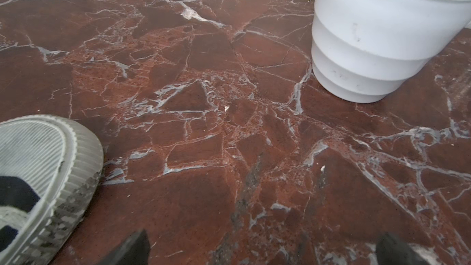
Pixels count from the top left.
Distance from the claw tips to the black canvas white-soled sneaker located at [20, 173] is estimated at 15 cm.
